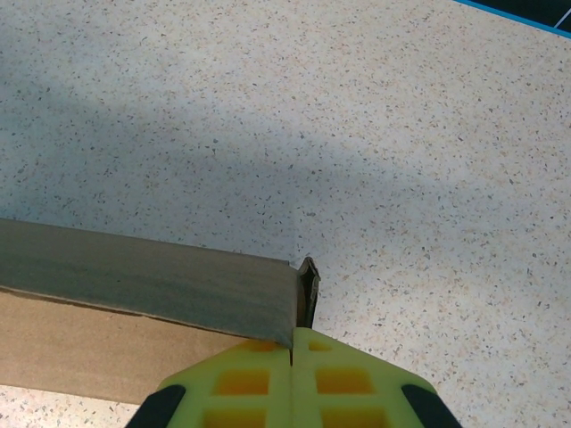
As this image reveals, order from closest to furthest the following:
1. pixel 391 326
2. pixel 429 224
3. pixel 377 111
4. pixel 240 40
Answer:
pixel 391 326 → pixel 429 224 → pixel 377 111 → pixel 240 40

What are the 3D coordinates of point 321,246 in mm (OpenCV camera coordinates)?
(29, 24, 287)

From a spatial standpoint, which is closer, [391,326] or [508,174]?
[391,326]

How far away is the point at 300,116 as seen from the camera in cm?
32.3

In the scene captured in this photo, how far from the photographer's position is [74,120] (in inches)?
12.49

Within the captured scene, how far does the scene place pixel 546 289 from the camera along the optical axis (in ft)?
0.917

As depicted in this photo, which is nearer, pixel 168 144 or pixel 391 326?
pixel 391 326

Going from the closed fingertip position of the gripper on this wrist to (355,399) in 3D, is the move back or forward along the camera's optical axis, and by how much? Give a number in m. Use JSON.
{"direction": "back", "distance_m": 0.034}

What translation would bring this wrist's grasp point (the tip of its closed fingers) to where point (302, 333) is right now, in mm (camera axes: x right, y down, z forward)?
(2, -6, -7)

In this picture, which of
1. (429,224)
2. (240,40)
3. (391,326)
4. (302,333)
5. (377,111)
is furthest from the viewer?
(240,40)

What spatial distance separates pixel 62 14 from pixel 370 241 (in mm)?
380

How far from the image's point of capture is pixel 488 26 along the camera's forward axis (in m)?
0.359

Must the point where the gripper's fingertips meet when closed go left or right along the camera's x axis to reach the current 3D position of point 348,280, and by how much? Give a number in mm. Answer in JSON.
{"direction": "right", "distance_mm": 48}

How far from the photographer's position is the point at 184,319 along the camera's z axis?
0.079 m

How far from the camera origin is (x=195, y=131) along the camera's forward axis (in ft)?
1.037

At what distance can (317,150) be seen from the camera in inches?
12.32

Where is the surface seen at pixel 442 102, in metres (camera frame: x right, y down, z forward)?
(0.149, -0.110, 0.330)

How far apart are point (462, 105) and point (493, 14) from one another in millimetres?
123

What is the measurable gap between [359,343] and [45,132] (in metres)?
0.329

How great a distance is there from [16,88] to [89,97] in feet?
0.232

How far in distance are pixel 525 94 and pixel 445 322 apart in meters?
0.237

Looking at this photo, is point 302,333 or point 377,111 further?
point 377,111

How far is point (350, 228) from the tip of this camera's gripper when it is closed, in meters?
0.207

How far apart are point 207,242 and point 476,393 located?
0.771 feet

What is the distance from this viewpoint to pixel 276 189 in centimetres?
30.1

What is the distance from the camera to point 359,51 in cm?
34.6

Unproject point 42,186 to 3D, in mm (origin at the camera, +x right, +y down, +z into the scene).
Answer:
(-211, -27, 298)
